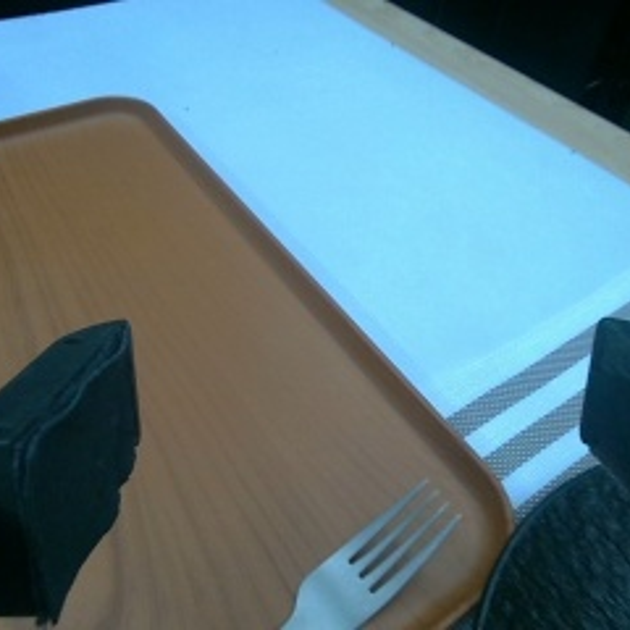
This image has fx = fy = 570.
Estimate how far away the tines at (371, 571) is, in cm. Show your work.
Actual size ≈ 2.3 cm
Edges: (347, 544), (392, 595)
Size in pixels = √((392 − 347)² + (595 − 544)²) = 68 px
Depth = focal length × actual size / size in pixels = 570 × 2.3 / 68 = 19.3 cm
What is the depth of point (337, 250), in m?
0.32
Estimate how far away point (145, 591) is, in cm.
19.5
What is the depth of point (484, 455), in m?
0.24
